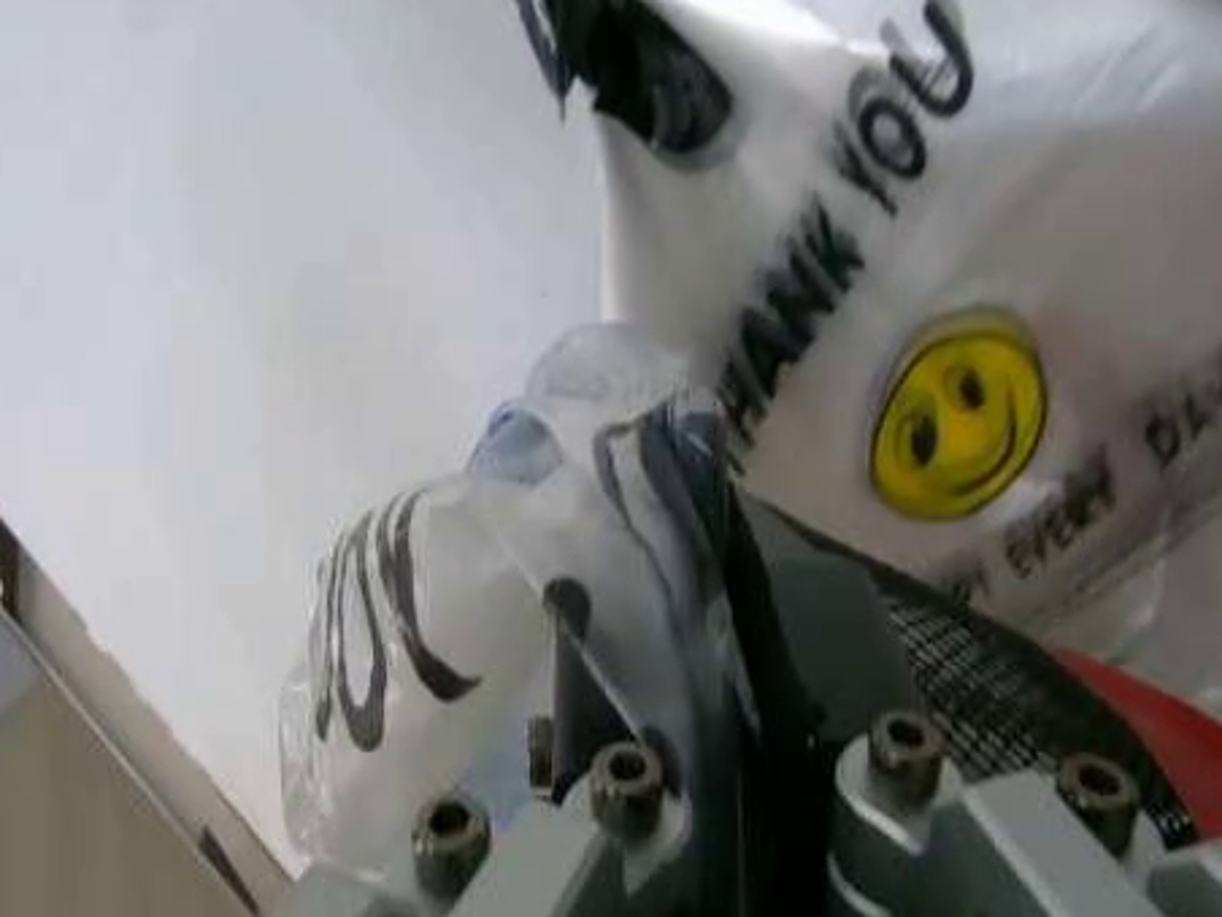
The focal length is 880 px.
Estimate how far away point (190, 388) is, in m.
0.709
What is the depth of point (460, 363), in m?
0.567
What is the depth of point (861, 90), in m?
0.336
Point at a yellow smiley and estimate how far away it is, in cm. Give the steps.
Pixel: (963, 415)
Endpoints: (928, 517), (1000, 313)
Size in pixels = √((1000 − 928)² + (517 − 313)²) = 216 px
Actual size ≈ 9.5 cm
Depth = focal length × actual size ÷ size in pixels = 880 × 9.5 ÷ 216 = 38.7 cm
